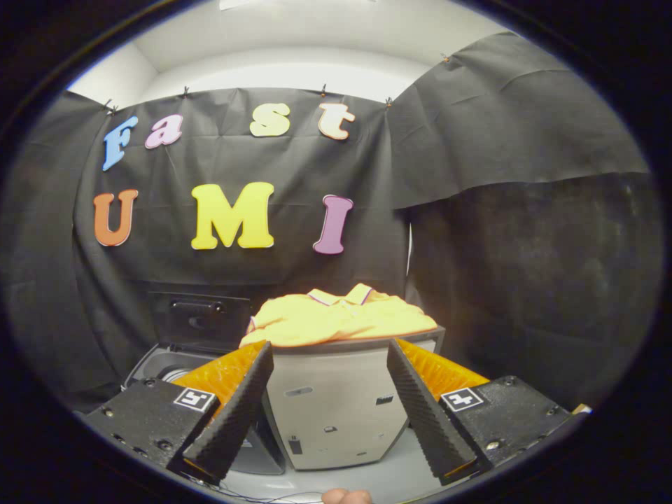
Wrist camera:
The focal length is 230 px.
Would you say the point at x=208, y=179 lies more than 2 metres from where the camera is?
Nope.
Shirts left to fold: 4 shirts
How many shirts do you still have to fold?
4 shirts
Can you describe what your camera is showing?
A two-jawed gripper faces a yellow collared garment lying on a grey box-shaped stand, with colourful letters spelling "Fast UMI" on black cloth behind it.
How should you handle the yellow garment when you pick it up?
Pinch the fabric gently and lift slowly.
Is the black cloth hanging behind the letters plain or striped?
Plain
